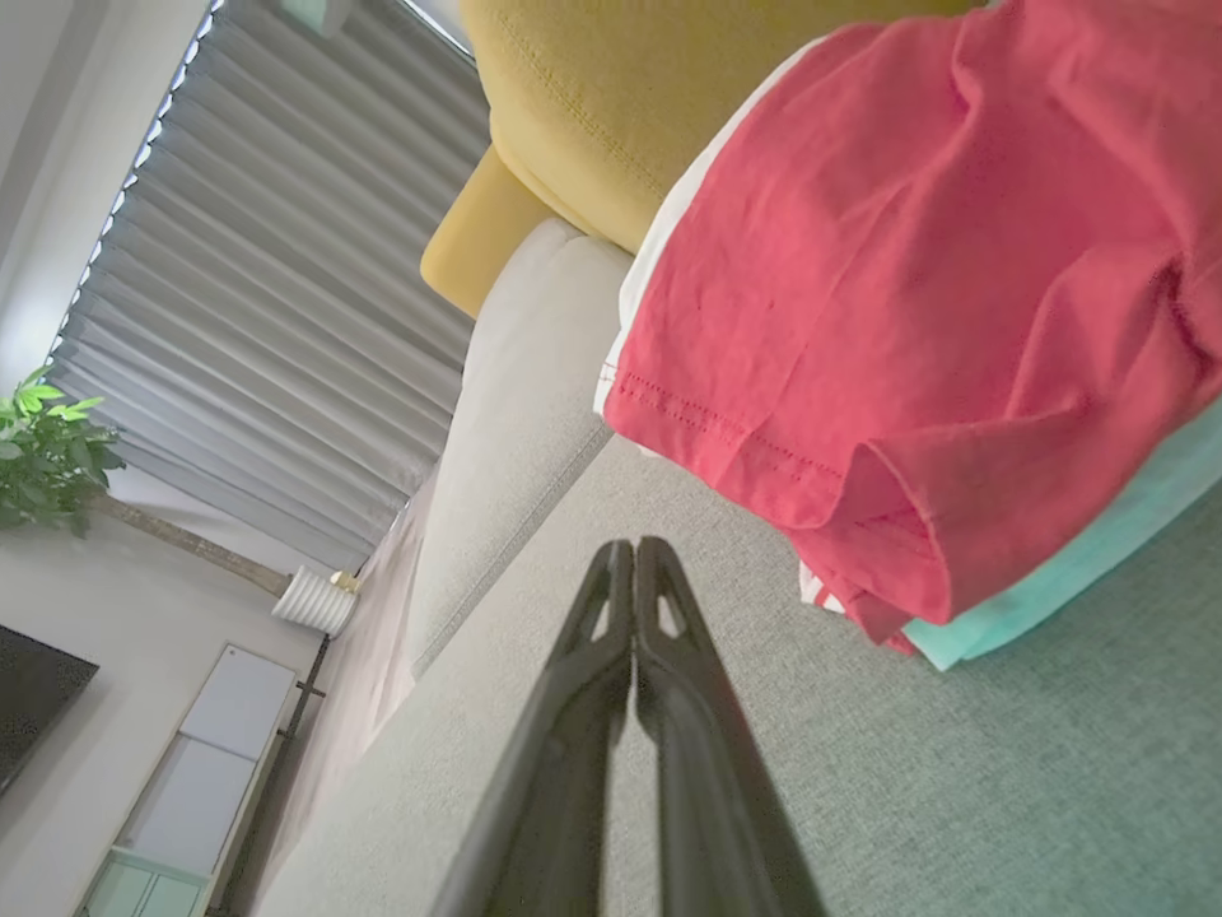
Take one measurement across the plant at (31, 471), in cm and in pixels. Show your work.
Real size ~ 64.6 cm
Opposite edges: (4, 395), (52, 527)
Apparent size = sqrt((52 - 4)**2 + (527 - 395)**2) = 140 px
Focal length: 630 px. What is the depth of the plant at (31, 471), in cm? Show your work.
Distance = focal length * real size / apparent size = 630 * 64.6 / 140 = 290.7 cm
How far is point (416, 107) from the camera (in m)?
3.213
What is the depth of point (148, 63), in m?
2.804
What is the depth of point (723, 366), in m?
0.179
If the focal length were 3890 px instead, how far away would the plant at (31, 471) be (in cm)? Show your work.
Distance = focal length * real size / apparent size = 3890 * 64.6 / 140 = 1795.0 cm
